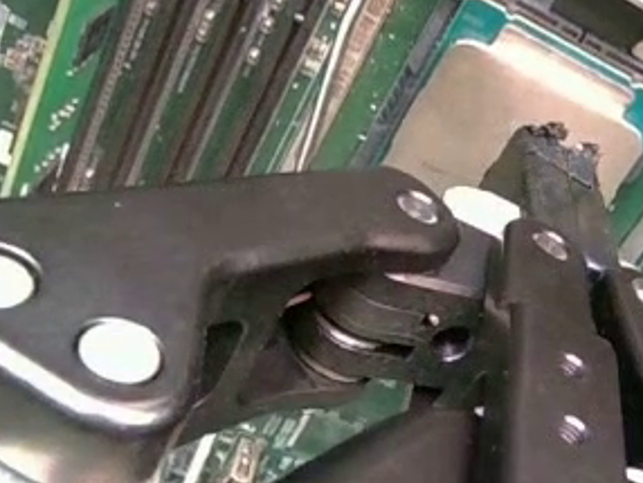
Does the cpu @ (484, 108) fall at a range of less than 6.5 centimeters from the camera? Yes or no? No
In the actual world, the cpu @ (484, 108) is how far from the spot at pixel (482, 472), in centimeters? Roughly 9.8 centimeters
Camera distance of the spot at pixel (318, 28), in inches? Roughly 6.6 inches
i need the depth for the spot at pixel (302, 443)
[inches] Roughly 9.0 inches
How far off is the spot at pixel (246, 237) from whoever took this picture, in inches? Roughly 3.6 inches
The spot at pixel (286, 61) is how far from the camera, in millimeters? Roughly 171 millimeters
